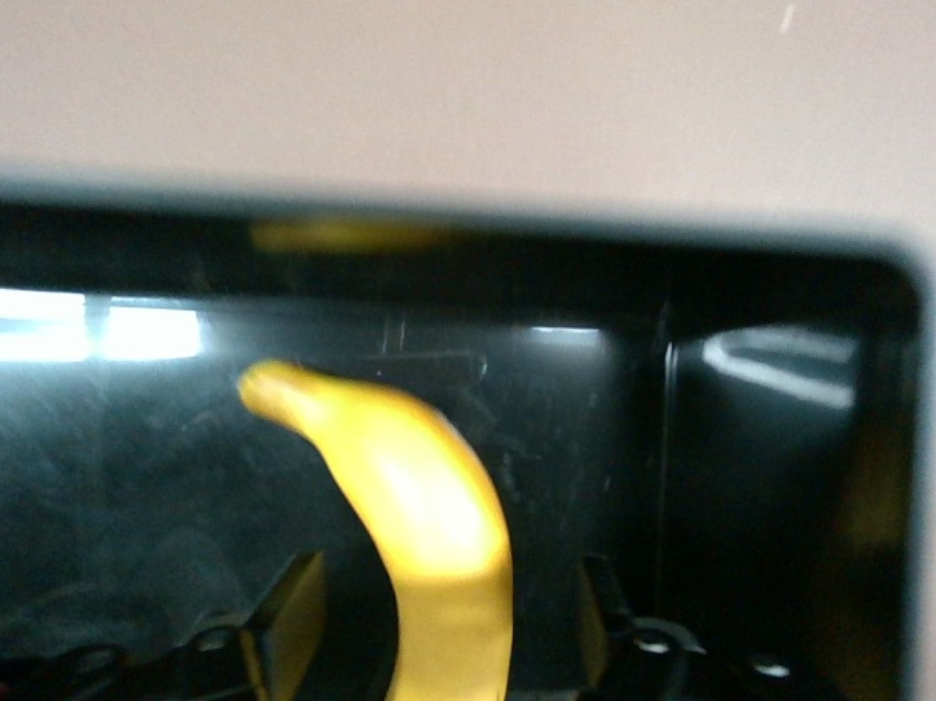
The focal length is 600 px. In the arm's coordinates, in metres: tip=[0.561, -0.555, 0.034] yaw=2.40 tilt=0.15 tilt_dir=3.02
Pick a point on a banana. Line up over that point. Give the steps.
Banana: pixel (414, 482)
Where the gripper would land: (449, 603)
Gap right in the image: about -0.009 m
Gap up in the image: about 0.036 m
Image right, in the arm's axes = (cos(yaw), sin(yaw)) = (cos(2.40), sin(2.40)) = (-0.737, 0.675)
Image up, in the arm's axes = (-sin(yaw), cos(yaw)) = (-0.675, -0.737)
Move = gap right * image right + gap up * image up = -0.009 * (-0.737, 0.675) + 0.036 * (-0.675, -0.737) = (-0.018, -0.033) m
New position = tip + move = (0.561, -0.555) + (-0.018, -0.033) = (0.543, -0.588) m
Distance to move = sqrt((-0.018)^2 + (-0.033)^2) = 0.038 m
Lined up to begin with (within 0.02 m)? 0.038 >= 0.02, so no
